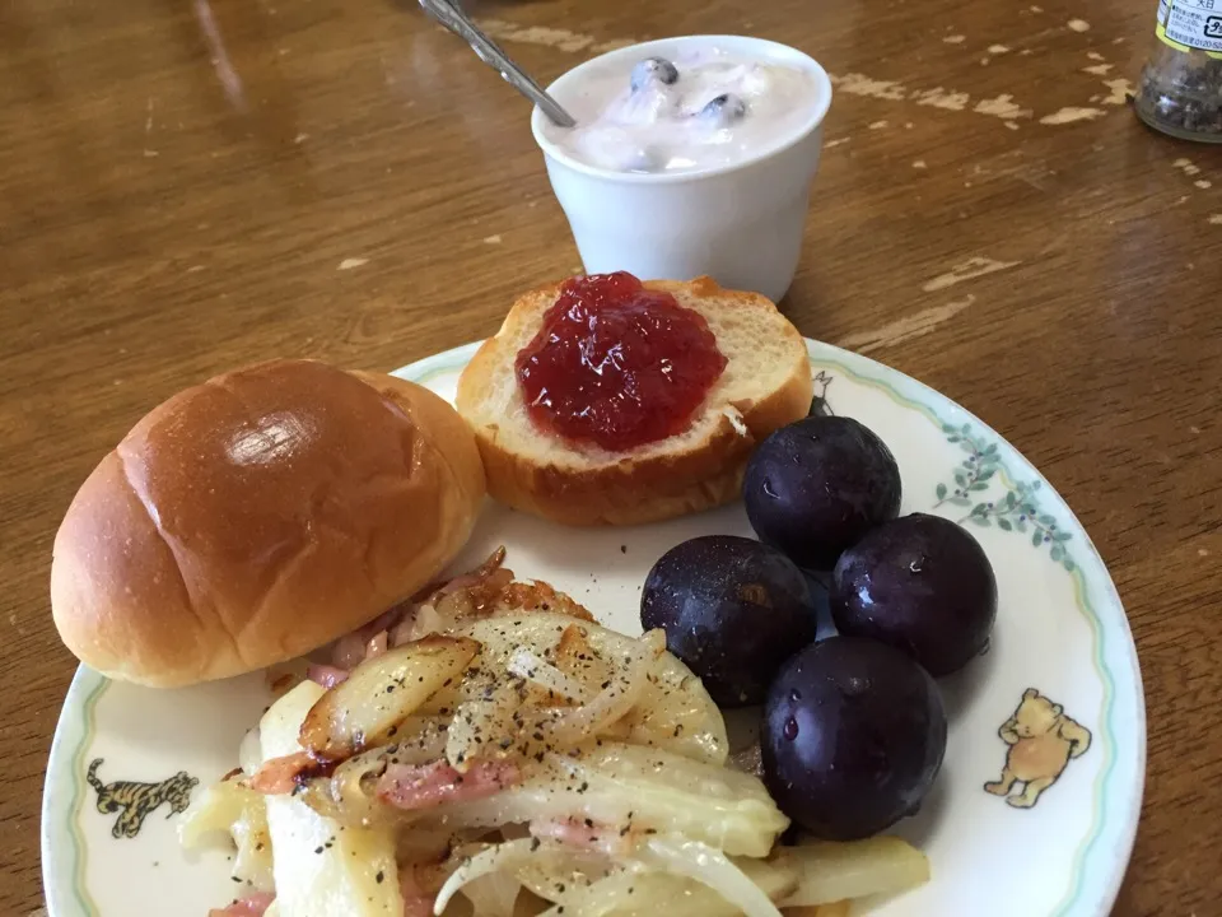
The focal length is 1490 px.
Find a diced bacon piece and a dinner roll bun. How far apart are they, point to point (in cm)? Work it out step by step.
Diced bacon piece: at (443, 783), depth ≈ 27.4 cm
Dinner roll bun: at (261, 521), depth ≈ 30.9 cm
Offset in the image plane ≈ 6.3 cm
Depth offset = 30.9 - 27.4 = 3.5 cm
Straight-line distance = sqrt(offset in the image plane^2 + depth offset^2) = sqrt(6.3^2 + 3.5^2) = 7.2 cm
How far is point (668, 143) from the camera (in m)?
0.37
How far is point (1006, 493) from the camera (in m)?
0.33
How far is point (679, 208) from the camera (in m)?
0.36
